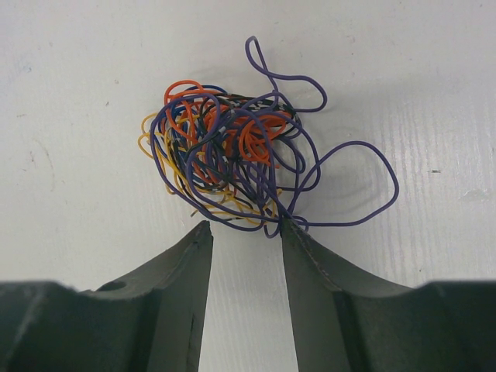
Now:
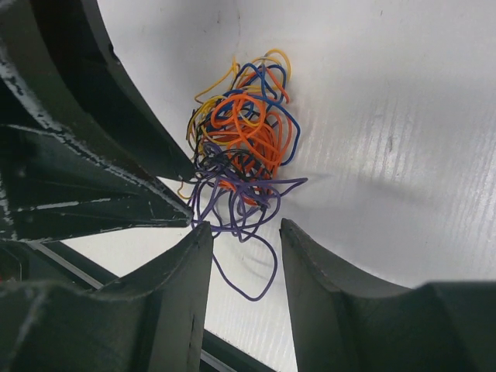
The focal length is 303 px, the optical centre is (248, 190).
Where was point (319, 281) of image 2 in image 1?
on the gripper
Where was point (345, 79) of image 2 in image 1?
[137, 184]
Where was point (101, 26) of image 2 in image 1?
moved
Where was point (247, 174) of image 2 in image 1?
moved
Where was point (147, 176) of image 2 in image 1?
moved
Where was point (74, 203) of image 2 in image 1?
out of view
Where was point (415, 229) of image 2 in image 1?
[222, 281]
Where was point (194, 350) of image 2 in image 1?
on the gripper
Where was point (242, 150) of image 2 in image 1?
moved
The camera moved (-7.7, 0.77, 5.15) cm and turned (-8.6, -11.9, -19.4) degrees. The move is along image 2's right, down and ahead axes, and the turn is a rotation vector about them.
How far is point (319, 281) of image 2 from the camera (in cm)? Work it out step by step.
In image 1: it moves with the camera, so can't triangulate
Depth by eye ≈ 7.5 cm
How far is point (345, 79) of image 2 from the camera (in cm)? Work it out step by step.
In image 1: (137, 184)
Lens distortion: small
Without the rotation = (137, 184) rotated by (8.6, 11.9, 19.4) degrees = (217, 115)
Parallax in x = 217 − 345 = -128 px
Pixels from centre = 217 − 248 = -31 px
Depth = (focal length × move right − pixels from centre × move ahead) / parallax = (303 × (-7.7) − (-31) × 5.15) / (-128) = (-2333.1 − (-159.65)) / (-128) = -2173.45 / (-128) = 17.0 cm
